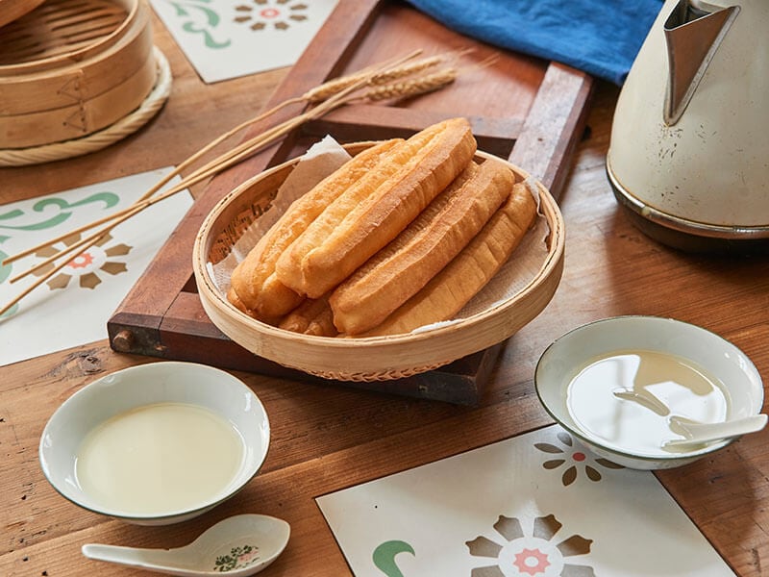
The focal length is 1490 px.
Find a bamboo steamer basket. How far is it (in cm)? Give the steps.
Location: (372, 347)
Edge pixels: (196, 281), (533, 315)
Apparent span = √((533 - 196)² + (315 - 281)²) = 339 px
Real span ≈ 20.6 cm
Depth = focal length · real span / apparent span = 1490 · 20.6 / 339 = 90.5 cm
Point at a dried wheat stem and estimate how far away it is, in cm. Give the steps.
Location: (196, 177)
Edge pixels: (9, 281), (363, 82)
Apparent span = √((363 - 9)² + (281 - 82)²) = 406 px
Real span ≈ 32.4 cm
Depth = focal length · real span / apparent span = 1490 · 32.4 / 406 = 118.9 cm
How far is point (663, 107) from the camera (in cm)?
103.7
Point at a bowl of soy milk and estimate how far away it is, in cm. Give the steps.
Location: (156, 442)
Edge pixels: (40, 460), (269, 425)
Apparent span = √((269 - 40)² + (460 - 425)²) = 232 px
Real span ≈ 14.1 cm
Depth = focal length · real span / apparent span = 1490 · 14.1 / 232 = 90.6 cm
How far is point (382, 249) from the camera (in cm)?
96.2
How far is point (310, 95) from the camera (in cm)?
125.3
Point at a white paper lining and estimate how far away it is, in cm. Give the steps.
Location: (333, 162)
Edge pixels: (266, 211), (540, 265)
Apparent span = √((540 - 266)² + (265 - 211)²) = 279 px
Real span ≈ 18.8 cm
Depth = focal length · real span / apparent span = 1490 · 18.8 / 279 = 100.4 cm
